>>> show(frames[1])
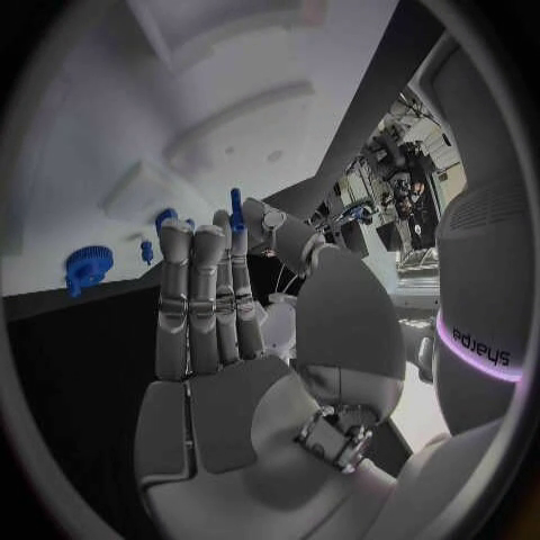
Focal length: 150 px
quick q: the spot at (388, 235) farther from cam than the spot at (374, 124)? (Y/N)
Y
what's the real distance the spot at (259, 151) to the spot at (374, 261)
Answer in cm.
364.0 cm
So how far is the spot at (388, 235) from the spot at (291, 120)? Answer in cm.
320.4 cm
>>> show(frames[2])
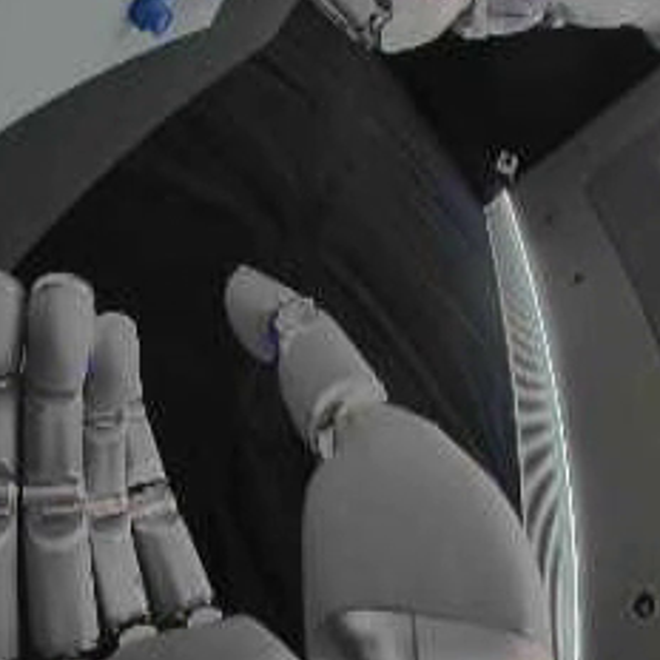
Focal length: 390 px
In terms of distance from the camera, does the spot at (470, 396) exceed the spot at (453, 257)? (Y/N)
N
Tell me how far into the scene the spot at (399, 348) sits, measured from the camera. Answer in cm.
124.3 cm
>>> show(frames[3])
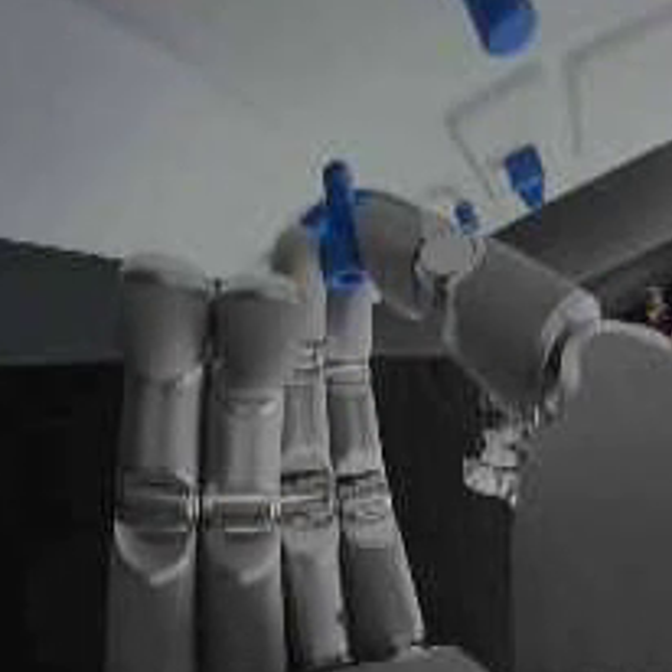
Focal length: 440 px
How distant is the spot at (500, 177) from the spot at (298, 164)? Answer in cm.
14.2 cm
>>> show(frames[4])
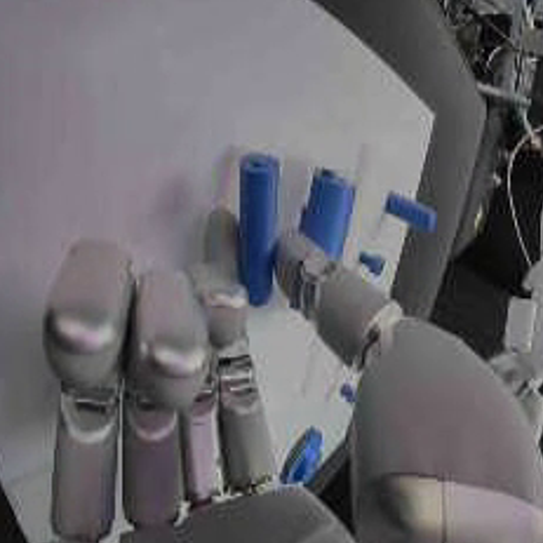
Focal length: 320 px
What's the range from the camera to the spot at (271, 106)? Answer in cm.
13.9 cm
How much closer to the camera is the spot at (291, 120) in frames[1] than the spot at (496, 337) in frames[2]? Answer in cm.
176.3 cm
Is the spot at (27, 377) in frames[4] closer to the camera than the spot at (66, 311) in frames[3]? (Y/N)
Y
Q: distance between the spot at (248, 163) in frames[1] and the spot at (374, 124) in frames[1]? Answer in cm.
18.7 cm
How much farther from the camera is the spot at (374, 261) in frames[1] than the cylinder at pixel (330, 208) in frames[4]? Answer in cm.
270.7 cm
